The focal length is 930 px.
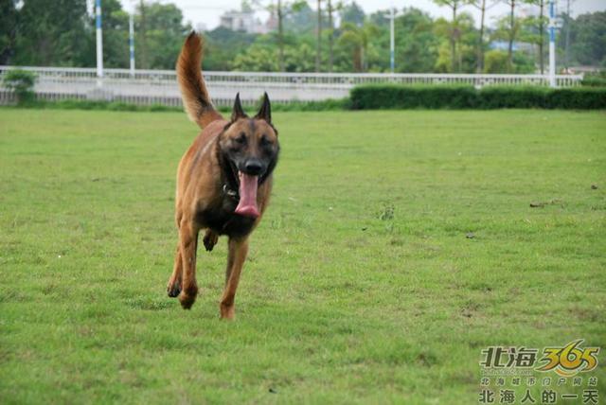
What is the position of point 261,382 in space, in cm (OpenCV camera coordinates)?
(-23, 99, 509)

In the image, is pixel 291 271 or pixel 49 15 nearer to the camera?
pixel 291 271

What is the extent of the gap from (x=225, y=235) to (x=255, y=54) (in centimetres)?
5637

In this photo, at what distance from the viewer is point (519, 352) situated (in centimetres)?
563

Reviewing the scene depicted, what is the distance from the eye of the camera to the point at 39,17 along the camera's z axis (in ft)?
178

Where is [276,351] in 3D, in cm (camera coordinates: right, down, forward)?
(-16, 92, 576)

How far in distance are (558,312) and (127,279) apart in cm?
362

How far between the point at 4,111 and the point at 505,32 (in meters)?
27.8

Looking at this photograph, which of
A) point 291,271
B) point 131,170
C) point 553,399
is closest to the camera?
point 553,399

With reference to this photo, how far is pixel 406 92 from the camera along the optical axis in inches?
1414

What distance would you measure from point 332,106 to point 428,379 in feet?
105

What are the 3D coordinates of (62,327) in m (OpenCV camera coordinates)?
(-1.61, 0.84, 6.20)

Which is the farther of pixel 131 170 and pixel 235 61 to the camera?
pixel 235 61

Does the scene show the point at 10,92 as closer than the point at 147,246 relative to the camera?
No

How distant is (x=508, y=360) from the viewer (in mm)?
5469

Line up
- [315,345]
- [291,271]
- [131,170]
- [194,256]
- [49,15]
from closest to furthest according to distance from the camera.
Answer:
[315,345]
[194,256]
[291,271]
[131,170]
[49,15]

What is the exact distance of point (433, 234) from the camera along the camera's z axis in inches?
417

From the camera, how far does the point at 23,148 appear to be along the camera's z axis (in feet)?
71.5

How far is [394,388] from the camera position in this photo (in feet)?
16.5

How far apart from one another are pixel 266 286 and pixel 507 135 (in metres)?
17.0

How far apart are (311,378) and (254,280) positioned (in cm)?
309

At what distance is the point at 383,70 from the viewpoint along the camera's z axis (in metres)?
64.1

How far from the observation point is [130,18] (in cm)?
5950
